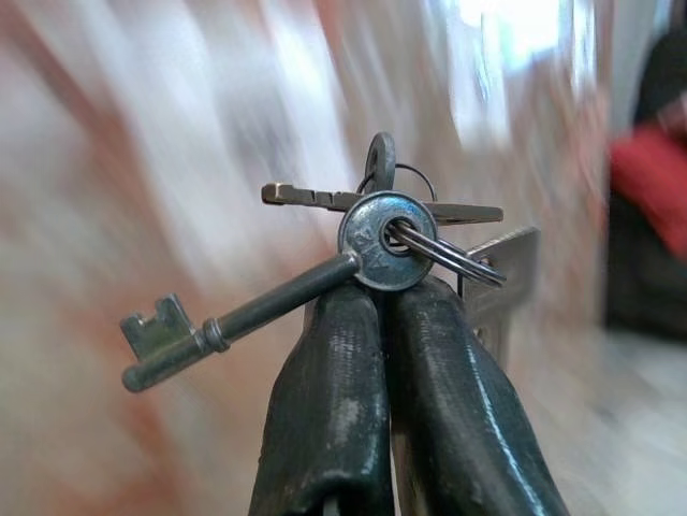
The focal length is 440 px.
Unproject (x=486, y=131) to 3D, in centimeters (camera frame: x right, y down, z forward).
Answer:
(10.9, -9.9, 34.2)

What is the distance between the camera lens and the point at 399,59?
0.802 feet

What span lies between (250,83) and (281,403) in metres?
0.148

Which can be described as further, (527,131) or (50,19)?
(527,131)

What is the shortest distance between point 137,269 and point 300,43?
0.117 metres

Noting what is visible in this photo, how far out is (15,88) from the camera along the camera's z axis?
121 millimetres

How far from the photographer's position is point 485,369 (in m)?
0.064

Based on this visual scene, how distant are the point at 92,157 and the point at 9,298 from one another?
4.9 cm

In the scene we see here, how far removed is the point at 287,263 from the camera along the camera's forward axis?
0.204 m

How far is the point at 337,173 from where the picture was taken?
0.220 meters

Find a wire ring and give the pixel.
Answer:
(449, 256)

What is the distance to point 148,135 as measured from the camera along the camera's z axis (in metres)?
0.149

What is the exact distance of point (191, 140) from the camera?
161mm

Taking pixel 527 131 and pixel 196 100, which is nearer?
pixel 196 100

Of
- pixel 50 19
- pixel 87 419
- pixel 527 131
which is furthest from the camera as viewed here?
pixel 527 131

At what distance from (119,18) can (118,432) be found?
141 mm

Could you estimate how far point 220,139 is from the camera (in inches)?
6.67

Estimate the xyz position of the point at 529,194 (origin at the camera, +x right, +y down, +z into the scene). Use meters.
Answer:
(0.184, -0.064, 0.441)
